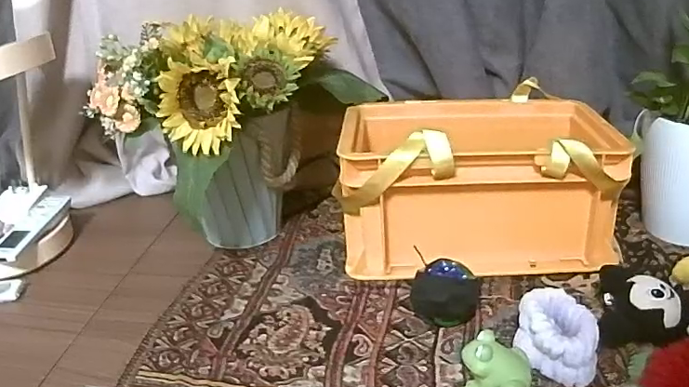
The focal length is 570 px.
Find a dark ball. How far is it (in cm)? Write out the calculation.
Pixel: (444, 290)
Edge pixels: (409, 293), (480, 293)
Size in the image = 480 - 409 = 71 px
Physical size ≈ 6.3 cm
Distance = focal length · physical size / size in the image = 570 · 6.3 / 71 = 50.6 cm
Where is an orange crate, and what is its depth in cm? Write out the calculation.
Pixel: (477, 193)
Edge pixels: (334, 189), (630, 179)
Size in the image = √((630 - 334)² + (189 - 179)²) = 296 px
Physical size ≈ 29.3 cm
Distance = focal length · physical size / size in the image = 570 · 29.3 / 296 = 56.4 cm
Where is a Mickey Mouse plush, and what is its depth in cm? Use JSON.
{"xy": [668, 309], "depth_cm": 44.7}
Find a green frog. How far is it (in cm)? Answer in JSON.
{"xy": [496, 365], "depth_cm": 42.0}
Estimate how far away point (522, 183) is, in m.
0.535
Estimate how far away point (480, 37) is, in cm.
70.6
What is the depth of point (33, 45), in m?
0.594
